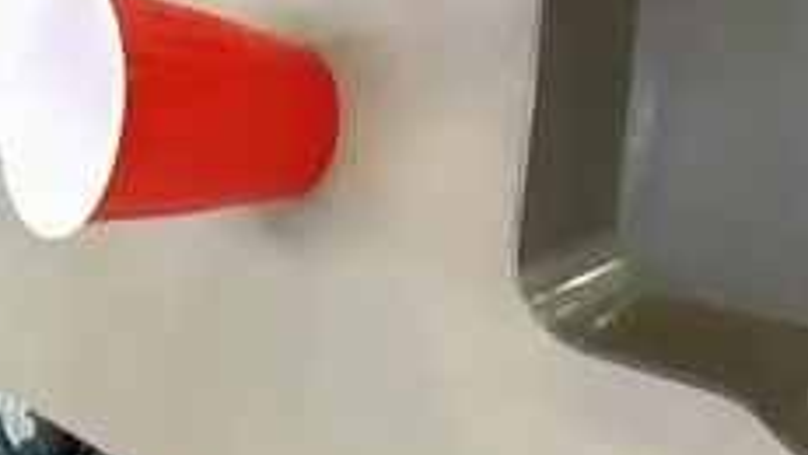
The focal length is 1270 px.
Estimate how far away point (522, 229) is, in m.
0.38
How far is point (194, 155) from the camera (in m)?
0.45
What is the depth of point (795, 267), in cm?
32.6
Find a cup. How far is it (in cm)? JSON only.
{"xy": [148, 106], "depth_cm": 42.0}
